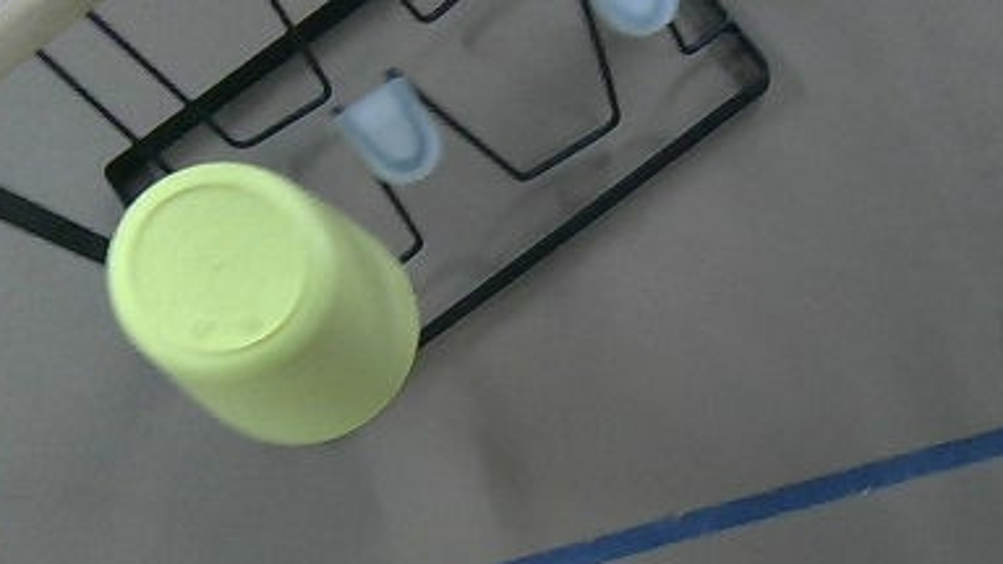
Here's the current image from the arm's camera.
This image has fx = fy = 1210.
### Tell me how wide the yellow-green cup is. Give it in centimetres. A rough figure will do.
6 centimeters

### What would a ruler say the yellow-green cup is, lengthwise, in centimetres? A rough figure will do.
9 centimeters

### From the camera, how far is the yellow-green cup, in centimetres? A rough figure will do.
30 centimeters

